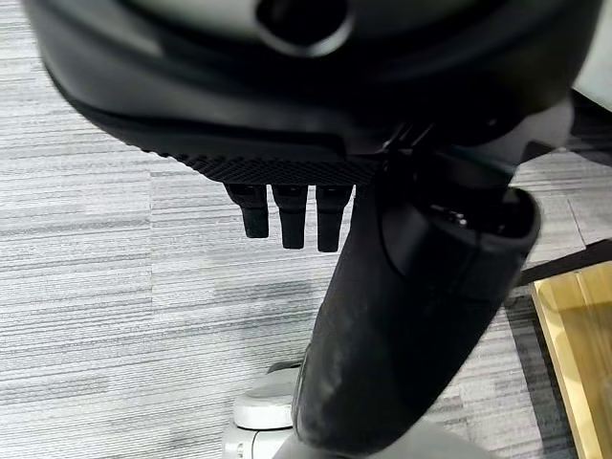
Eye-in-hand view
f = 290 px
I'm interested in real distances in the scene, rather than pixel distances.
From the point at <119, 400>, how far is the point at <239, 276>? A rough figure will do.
about 27 cm
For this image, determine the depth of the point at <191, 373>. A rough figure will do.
about 49 cm
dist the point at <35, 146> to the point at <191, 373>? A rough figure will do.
about 53 cm
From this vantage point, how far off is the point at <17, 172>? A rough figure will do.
about 55 cm
